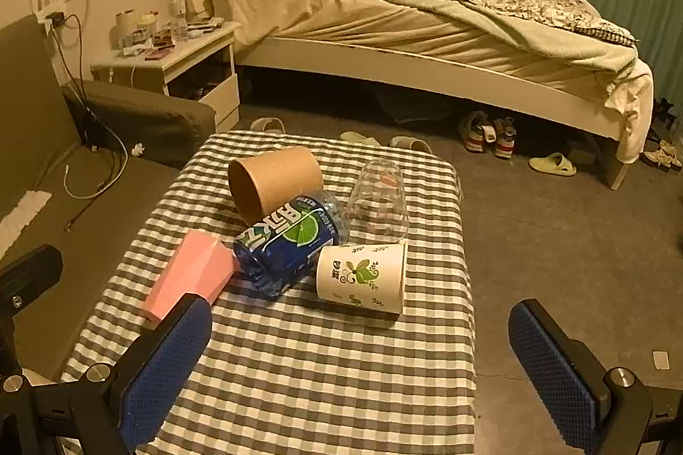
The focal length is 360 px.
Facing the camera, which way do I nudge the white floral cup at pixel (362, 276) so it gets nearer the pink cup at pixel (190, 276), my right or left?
right
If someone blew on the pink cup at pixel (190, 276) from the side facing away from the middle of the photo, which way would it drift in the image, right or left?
right
